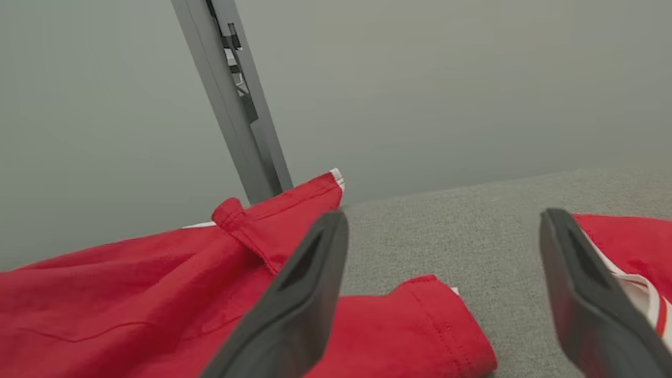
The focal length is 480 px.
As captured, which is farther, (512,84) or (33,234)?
(33,234)

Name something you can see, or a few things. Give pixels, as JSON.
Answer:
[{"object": "garment", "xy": [110, 337]}]

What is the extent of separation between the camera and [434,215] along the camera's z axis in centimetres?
37.0

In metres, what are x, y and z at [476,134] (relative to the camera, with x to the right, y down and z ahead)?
(0.197, -0.078, 0.655)

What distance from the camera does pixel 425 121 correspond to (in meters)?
0.661

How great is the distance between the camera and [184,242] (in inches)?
14.51

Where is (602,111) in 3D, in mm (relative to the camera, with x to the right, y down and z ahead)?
(366, -108, 603)

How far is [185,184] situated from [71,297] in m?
0.460

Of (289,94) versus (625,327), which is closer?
(625,327)

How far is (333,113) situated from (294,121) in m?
0.057

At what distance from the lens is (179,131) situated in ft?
2.359

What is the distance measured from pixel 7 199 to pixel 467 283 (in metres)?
0.778

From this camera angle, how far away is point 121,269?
0.330 meters

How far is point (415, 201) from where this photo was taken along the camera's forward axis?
0.406 meters

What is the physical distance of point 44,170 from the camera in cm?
77.9

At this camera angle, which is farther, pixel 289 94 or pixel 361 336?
pixel 289 94

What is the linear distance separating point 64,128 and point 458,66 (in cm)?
55.0

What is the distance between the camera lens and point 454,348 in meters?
0.208
